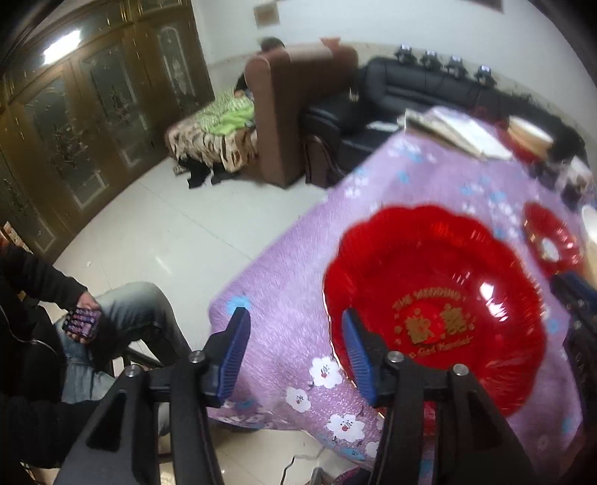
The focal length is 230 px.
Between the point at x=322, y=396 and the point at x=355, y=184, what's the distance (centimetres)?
23.5 centimetres.
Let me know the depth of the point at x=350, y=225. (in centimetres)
22.9 centimetres.
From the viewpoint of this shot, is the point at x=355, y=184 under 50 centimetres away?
Yes.
